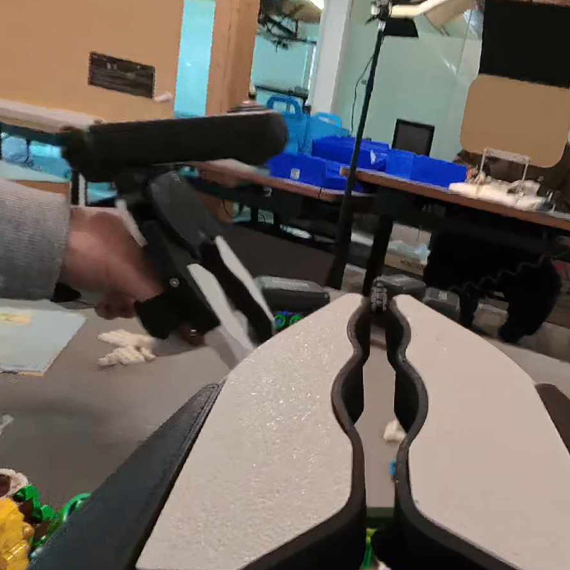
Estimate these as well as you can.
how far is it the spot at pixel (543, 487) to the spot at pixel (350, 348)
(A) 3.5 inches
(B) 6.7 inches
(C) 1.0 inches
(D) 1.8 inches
(D) 1.8 inches
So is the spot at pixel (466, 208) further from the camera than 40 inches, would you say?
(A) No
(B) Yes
(B) Yes
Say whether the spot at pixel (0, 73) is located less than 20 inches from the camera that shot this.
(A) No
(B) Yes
(A) No
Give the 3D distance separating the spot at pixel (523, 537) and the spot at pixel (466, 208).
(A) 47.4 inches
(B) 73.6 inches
(B) 73.6 inches
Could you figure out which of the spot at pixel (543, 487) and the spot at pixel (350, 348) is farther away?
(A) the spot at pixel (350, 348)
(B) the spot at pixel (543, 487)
(A) the spot at pixel (350, 348)
